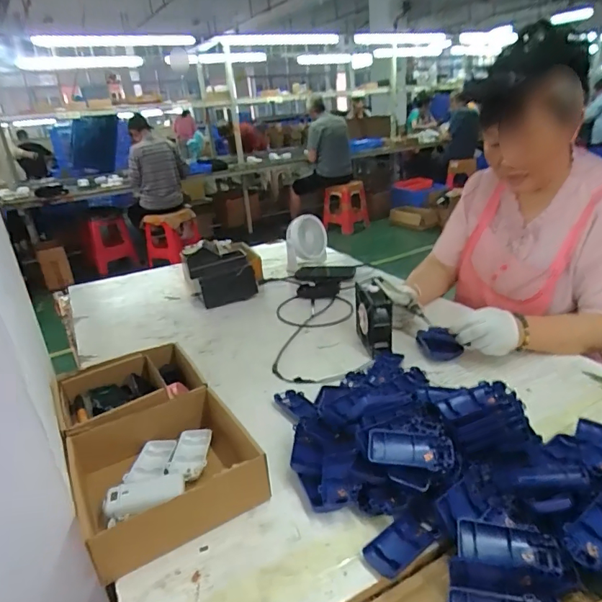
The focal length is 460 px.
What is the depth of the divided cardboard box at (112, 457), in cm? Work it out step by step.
Edge pixels: (84, 543), (261, 448)
Actual size ≈ 29.5 cm
Apparent size = √((261 − 84)² + (543 − 448)²) = 201 px
Depth = focal length × actual size / apparent size = 460 × 29.5 / 201 = 67.5 cm
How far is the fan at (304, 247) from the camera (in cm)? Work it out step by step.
Edge pixels: (296, 217), (296, 270)
Actual size ≈ 16.8 cm
Apparent size = 270 − 217 = 53 px
Depth = focal length × actual size / apparent size = 460 × 16.8 / 53 = 145.8 cm
